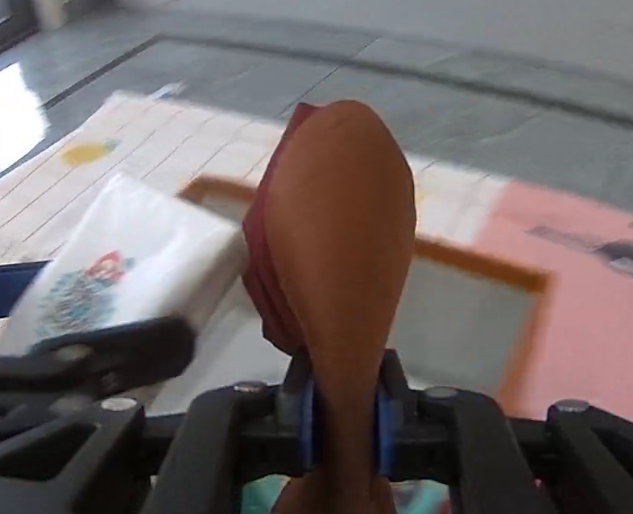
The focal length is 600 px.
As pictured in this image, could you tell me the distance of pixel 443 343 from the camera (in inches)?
12.94

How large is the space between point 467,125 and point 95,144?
0.924 m

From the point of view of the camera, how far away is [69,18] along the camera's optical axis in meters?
2.309

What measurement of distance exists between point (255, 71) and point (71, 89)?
637 millimetres

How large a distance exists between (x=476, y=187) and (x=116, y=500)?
453mm

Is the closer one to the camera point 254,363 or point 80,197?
point 254,363

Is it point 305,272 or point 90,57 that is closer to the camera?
point 305,272

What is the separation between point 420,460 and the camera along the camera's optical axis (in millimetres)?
93

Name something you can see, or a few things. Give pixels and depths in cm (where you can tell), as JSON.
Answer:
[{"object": "pack", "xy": [132, 265]}, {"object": "pouch", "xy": [341, 228], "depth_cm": 12.7}]

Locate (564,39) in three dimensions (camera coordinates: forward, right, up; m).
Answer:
(1.419, 0.650, 0.572)

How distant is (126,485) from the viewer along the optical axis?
76 millimetres

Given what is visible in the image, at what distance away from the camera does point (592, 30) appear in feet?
4.450

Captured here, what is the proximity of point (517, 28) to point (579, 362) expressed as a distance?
136.3 centimetres

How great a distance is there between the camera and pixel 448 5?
1547 mm

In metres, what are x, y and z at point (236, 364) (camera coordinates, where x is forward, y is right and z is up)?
(0.388, -0.053, -0.071)

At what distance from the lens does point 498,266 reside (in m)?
0.275

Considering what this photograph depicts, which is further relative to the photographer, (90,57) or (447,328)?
(90,57)

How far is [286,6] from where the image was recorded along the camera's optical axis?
73.17 inches
